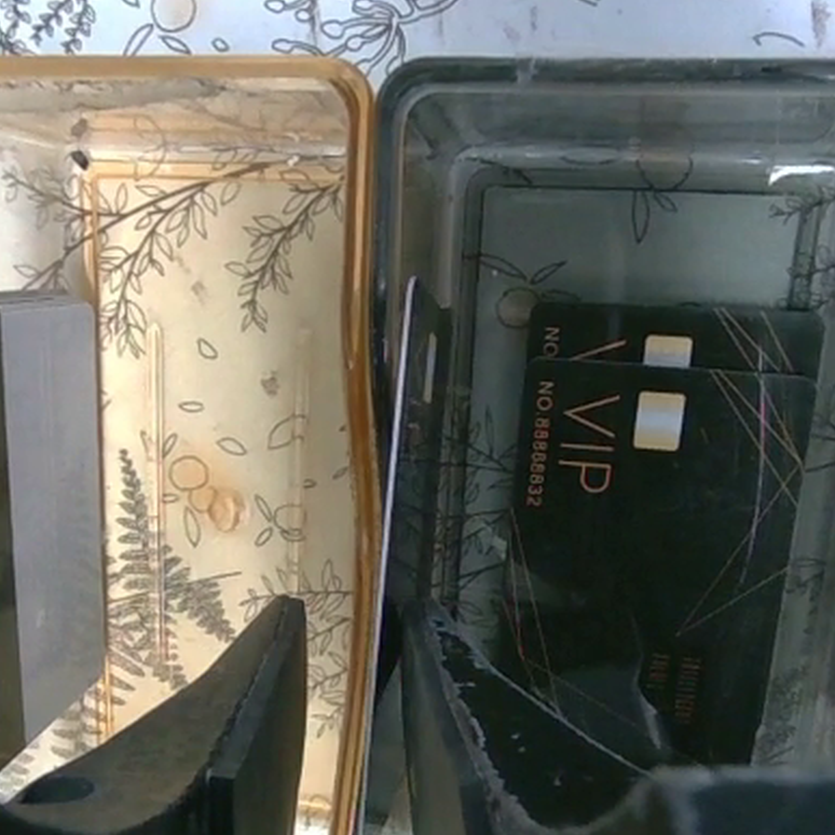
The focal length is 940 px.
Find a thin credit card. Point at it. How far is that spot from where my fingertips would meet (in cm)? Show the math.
Where the fingertips would meet: at (351, 615), depth ≈ 14.9 cm
Thin credit card: at (661, 447), depth ≈ 18.0 cm
Ahead = object depth - fingertip depth = 18.0 - 14.9 = 3.1 cm
Right of the fingertips ≈ 6.0 cm
Down from the fingertips ≈ -2.8 cm
Total distance = √(ahead² + right² + down²) = √(3.1² + 6.0² + (-2.8)²) = 7.3 cm
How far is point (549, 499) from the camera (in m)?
0.186
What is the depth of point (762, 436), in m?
0.176
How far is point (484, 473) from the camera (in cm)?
18.8
